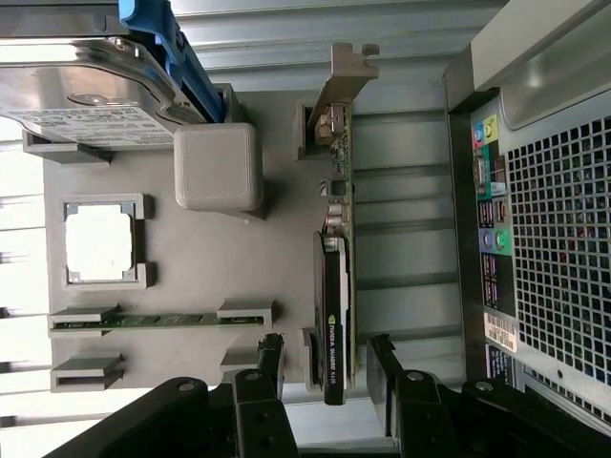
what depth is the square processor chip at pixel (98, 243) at 249 mm
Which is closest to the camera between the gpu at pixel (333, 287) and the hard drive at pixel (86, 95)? The hard drive
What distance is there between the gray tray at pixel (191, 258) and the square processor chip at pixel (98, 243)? 60 mm
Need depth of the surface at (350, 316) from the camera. 193 mm
